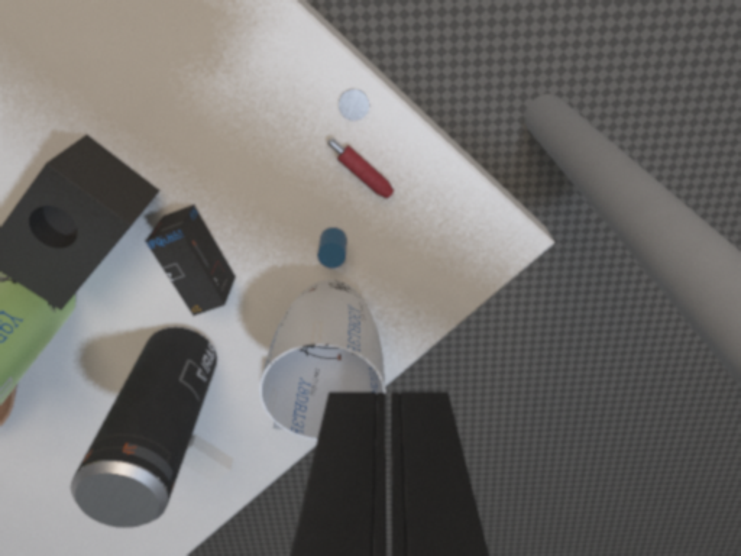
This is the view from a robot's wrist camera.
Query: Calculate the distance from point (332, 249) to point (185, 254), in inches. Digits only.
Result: 3
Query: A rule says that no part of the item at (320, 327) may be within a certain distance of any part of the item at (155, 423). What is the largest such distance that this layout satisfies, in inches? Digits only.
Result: 2
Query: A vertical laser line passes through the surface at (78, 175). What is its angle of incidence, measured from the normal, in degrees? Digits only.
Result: 89
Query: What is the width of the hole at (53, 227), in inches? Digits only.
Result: 1
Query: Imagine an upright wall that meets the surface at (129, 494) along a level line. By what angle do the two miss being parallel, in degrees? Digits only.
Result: 90
